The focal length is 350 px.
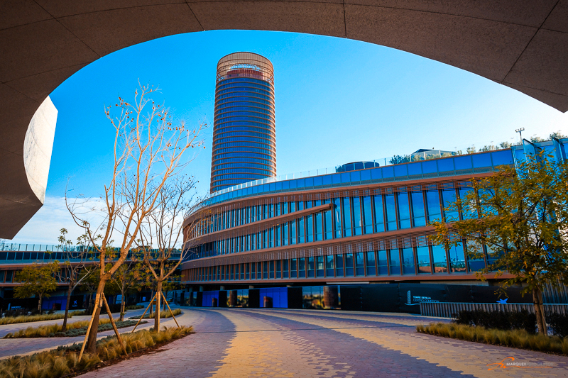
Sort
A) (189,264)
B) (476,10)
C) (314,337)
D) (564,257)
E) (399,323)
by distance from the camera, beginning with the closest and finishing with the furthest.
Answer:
(476,10)
(564,257)
(314,337)
(399,323)
(189,264)

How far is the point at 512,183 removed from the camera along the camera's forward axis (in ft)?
44.1

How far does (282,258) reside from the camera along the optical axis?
42.7 meters

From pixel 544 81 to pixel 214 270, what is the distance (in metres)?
55.3

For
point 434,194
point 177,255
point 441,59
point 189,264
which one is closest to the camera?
point 441,59

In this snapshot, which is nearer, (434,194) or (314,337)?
(314,337)

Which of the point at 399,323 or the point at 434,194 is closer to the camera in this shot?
the point at 399,323

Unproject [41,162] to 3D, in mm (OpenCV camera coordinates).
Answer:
(-6523, -726, 9438)

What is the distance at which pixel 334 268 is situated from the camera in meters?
37.2

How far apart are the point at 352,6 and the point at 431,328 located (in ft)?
49.2

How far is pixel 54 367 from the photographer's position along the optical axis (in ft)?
27.6

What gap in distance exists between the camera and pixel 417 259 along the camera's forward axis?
99.9 feet

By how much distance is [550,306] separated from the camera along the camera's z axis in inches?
616

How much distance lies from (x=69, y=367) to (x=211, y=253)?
49.4 m

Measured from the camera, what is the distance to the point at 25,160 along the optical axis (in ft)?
24.0

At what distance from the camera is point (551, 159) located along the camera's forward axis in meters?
25.7

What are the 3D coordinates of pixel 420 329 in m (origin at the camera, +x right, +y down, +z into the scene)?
(6.10, 6.28, 15.66)

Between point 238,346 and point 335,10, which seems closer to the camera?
point 335,10

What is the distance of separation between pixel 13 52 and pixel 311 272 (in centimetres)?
3804

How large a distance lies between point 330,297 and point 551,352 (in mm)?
29061

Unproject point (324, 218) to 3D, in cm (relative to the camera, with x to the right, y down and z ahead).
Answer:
(450, 321, 3862)

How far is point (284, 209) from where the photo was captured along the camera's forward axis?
4403cm

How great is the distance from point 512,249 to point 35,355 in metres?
16.4
